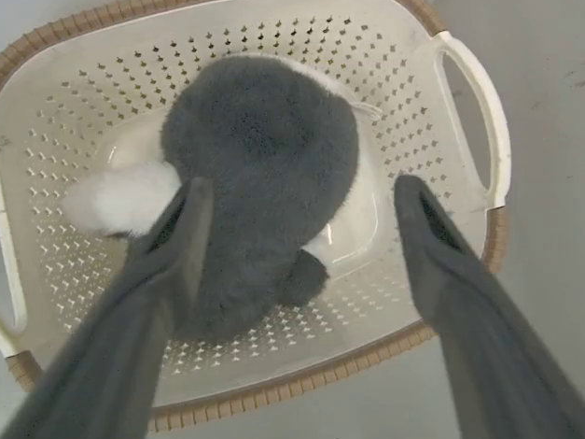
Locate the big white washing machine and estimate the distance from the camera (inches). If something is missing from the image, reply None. None
Give the pixel coordinates of the basket. If something is missing from the image, reply None. (96, 16)
plush laundry visible? Yes or no? Yes
